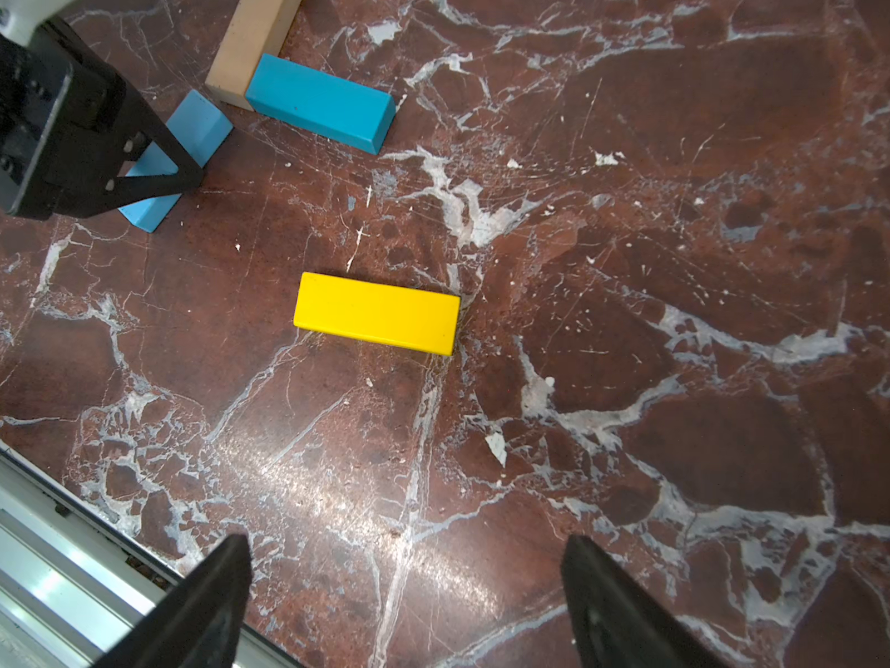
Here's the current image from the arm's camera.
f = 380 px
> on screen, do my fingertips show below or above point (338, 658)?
above
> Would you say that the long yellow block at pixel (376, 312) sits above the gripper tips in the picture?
yes
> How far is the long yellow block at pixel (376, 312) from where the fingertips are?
128 mm
